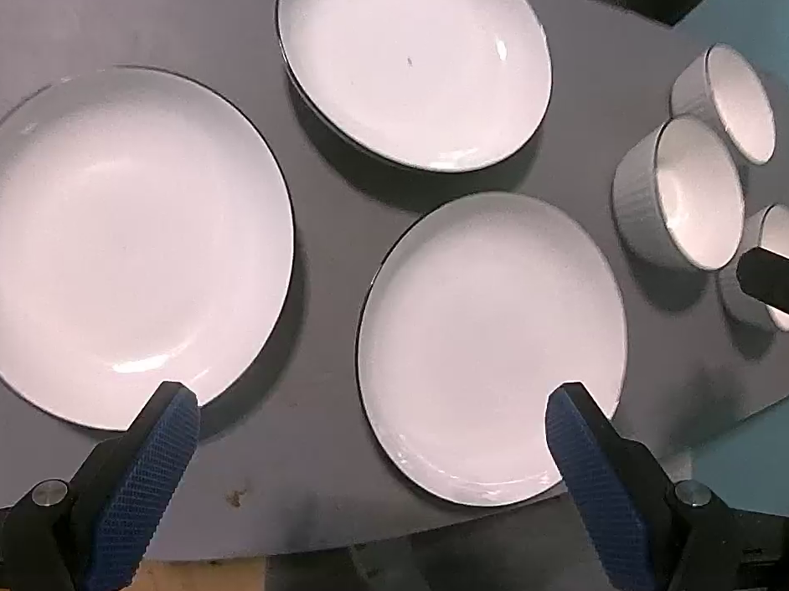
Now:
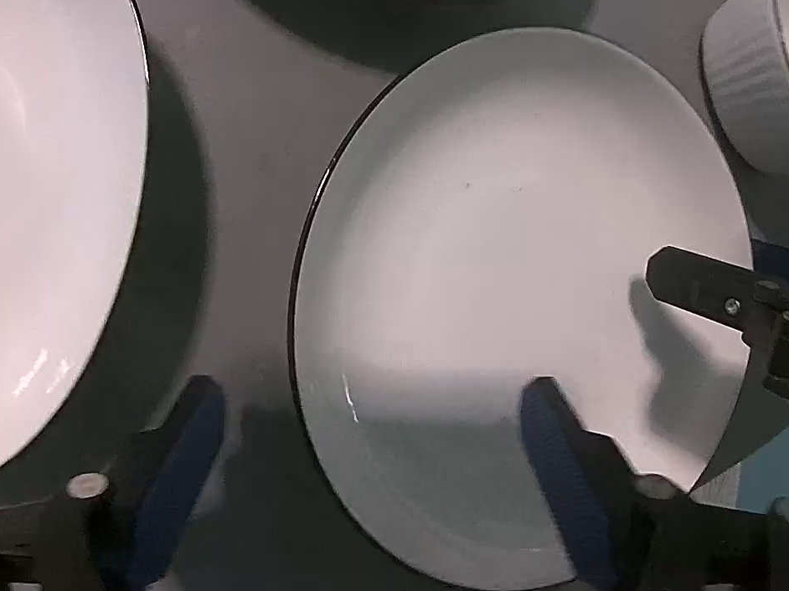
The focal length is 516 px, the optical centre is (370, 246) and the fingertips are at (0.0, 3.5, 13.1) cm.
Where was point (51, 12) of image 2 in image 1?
[215, 160]
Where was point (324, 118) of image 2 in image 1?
[368, 239]
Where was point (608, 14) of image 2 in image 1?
[544, 162]
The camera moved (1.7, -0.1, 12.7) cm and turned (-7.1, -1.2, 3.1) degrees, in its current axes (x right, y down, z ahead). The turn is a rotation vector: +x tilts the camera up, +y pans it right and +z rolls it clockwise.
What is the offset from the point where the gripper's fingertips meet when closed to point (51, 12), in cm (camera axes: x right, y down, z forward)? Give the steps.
In image 1: (215, 160)
Lens distortion: too large to triangulate
Estimated depth: about 12.0 cm
Right of the camera: about -9.5 cm
Down from the camera: about -7.0 cm
From the fingertips = (right, down, depth) - fingertips = (-9.5, -7.0, 12.0) - (0.0, 3.5, 13.1) = (-9.5, -10.5, -1.1) cm
Between the fingers? no
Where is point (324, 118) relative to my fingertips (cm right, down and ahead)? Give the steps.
In image 1: (368, 239)
Lens distortion: too large to triangulate
Estimated depth: about 14.9 cm
Right of the camera = (x - centre x) * depth / focal length = (324 - 370) * 14.9 / 516 = -1.3 cm
Down from the camera = (y - centre y) * depth / focal length = (118 - 246) * 14.9 / 516 = -3.7 cm
From the fingertips = (right, down, depth) - fingertips = (-1.3, -3.7, 14.9) - (0.0, 3.5, 13.1) = (-1.3, -7.2, 1.8) cm
Between the fingers? no
